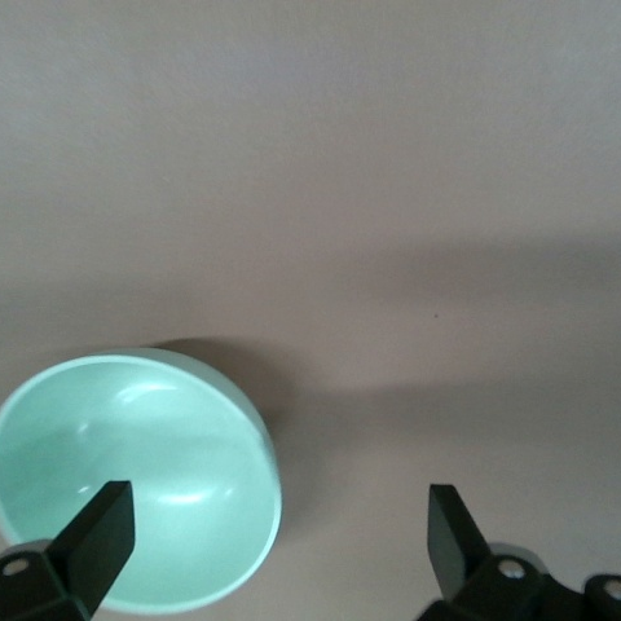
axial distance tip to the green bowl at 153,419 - 10.9 centimetres
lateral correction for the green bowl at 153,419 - left
